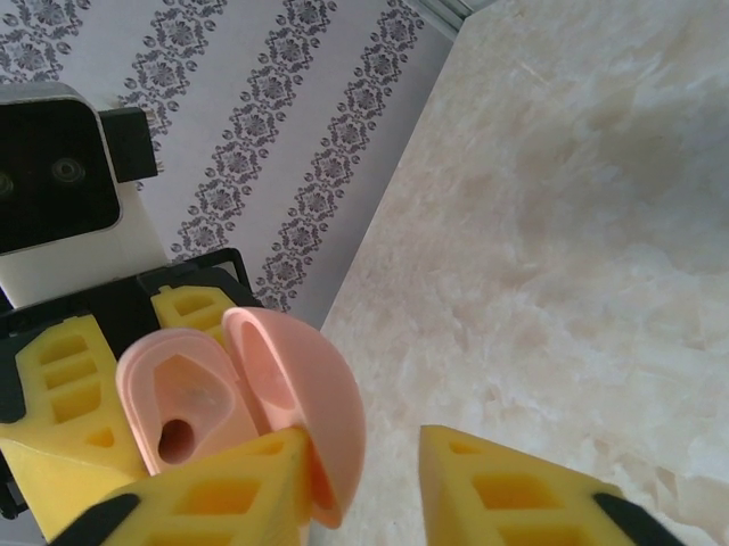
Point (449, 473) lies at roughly 7.0cm from the camera.
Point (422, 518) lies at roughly 35.4cm from the camera.
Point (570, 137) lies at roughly 37.6cm from the camera.
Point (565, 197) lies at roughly 35.5cm from the camera.
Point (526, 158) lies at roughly 41.6cm from the camera.
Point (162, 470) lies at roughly 8.6cm from the camera.
